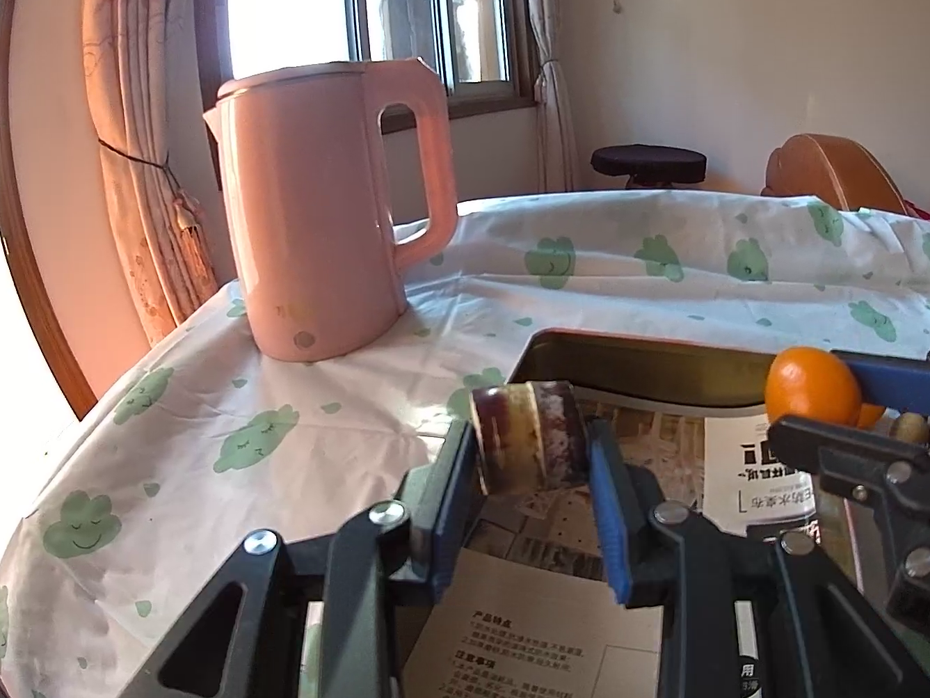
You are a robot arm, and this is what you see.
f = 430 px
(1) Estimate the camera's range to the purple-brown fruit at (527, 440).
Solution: It's 0.104 meters away.
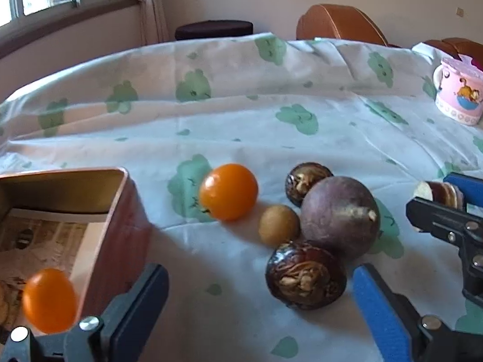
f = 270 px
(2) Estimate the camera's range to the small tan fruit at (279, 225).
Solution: It's 0.152 meters away.
